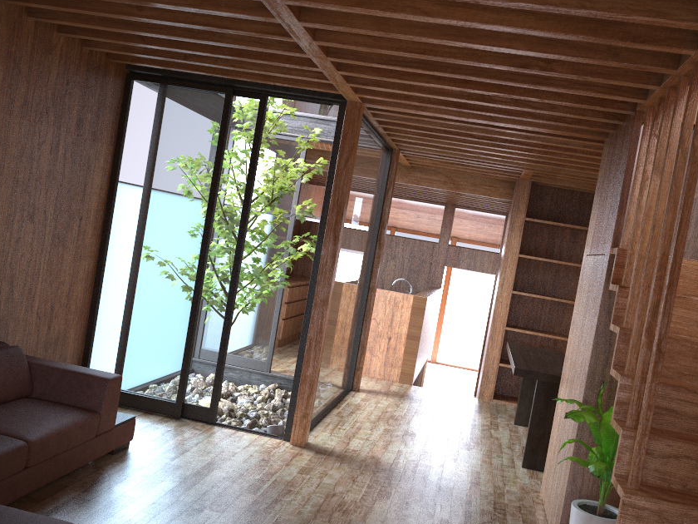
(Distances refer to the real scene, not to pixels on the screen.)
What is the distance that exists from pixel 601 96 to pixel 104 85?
313 cm

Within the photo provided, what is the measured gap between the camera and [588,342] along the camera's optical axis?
3.86 m

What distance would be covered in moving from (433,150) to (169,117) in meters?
2.50

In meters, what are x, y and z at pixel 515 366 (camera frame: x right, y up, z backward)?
(1.19, -0.74, -5.19)

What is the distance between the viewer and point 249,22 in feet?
11.5

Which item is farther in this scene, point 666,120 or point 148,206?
point 148,206

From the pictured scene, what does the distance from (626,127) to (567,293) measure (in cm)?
410

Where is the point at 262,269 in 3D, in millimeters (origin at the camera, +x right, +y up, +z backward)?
(-709, -65, -6056)

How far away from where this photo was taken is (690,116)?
2.76 m

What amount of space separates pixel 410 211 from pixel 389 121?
4961 mm

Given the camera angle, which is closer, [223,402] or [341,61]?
[341,61]

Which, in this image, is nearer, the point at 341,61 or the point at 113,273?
the point at 341,61

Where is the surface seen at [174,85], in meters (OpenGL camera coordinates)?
(-1.18, 1.20, -5.06)

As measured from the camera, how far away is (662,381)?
2.95m

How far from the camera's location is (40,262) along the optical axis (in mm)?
4506

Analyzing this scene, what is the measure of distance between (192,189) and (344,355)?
6.90 feet

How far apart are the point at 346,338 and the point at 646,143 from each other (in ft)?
11.0

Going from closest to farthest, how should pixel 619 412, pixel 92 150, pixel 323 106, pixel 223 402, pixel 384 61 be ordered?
pixel 619 412 → pixel 384 61 → pixel 92 150 → pixel 223 402 → pixel 323 106

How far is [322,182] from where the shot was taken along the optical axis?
10287mm

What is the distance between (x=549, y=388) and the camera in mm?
5193

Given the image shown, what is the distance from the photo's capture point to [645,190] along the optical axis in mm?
3363

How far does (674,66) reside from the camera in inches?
114

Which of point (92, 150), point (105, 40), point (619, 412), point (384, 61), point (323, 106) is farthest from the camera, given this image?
point (323, 106)
